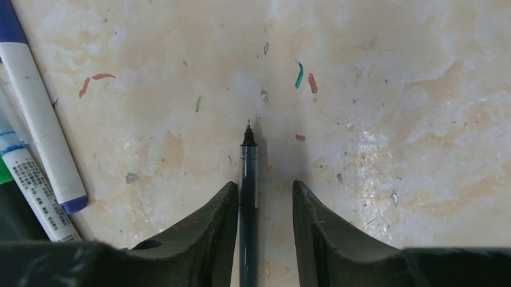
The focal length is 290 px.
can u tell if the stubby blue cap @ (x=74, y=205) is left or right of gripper Left.
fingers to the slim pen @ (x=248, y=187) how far 0.9 centimetres.
